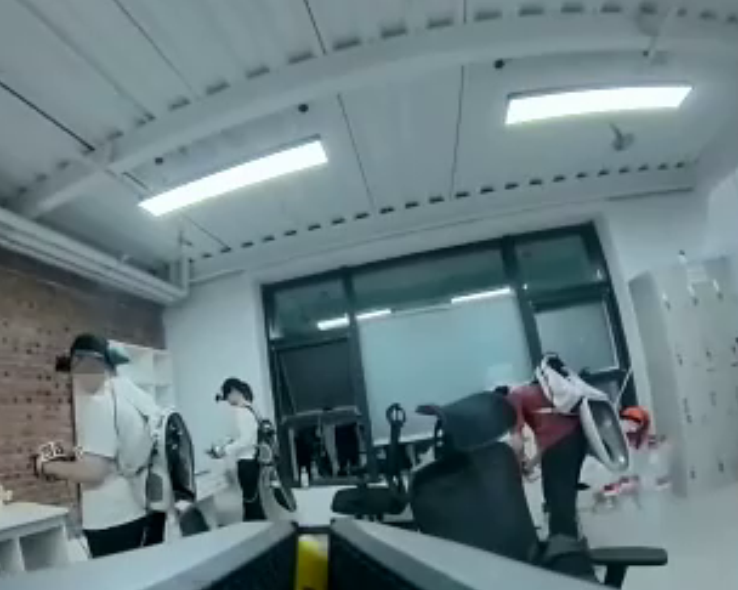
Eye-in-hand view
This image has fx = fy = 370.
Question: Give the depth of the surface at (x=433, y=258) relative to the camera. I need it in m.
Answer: 3.69

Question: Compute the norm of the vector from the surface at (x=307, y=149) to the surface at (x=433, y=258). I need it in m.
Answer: 2.11

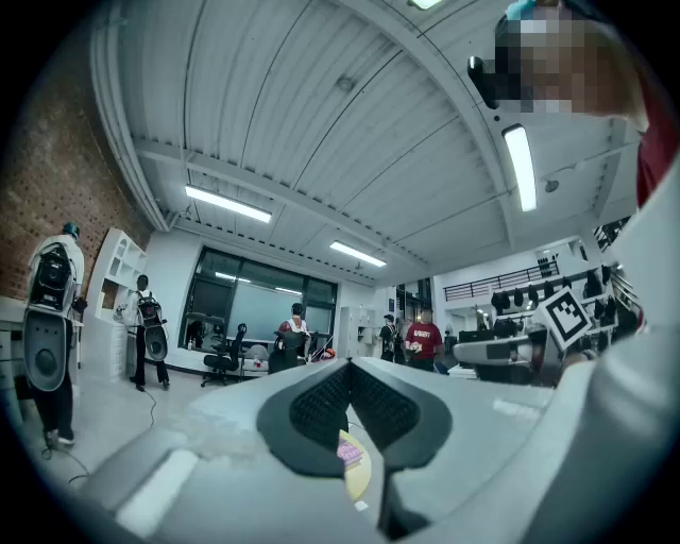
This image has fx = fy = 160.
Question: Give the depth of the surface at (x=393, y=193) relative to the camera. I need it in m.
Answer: 1.82

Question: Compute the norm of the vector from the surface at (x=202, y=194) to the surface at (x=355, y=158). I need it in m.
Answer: 1.81

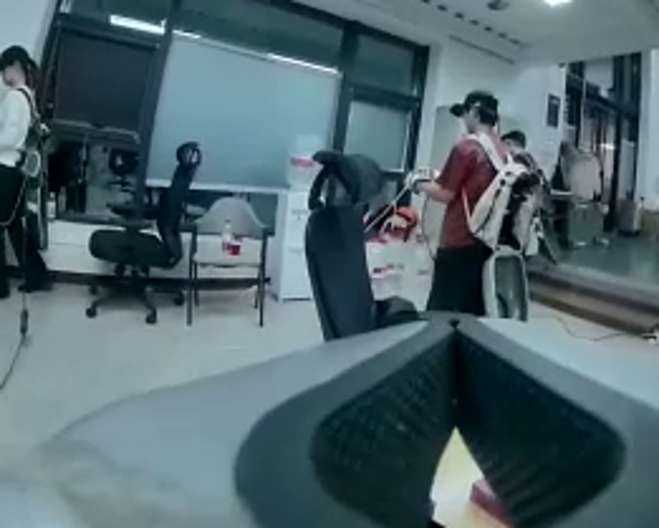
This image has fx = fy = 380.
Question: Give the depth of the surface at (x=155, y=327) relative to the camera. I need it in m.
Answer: 2.42

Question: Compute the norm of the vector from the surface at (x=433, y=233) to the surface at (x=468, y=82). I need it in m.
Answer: 1.70

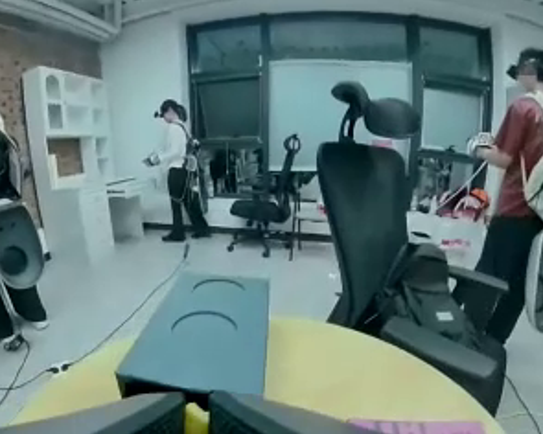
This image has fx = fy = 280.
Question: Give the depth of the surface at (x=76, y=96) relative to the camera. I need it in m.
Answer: 2.27

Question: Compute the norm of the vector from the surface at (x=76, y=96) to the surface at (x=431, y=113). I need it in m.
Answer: 3.73

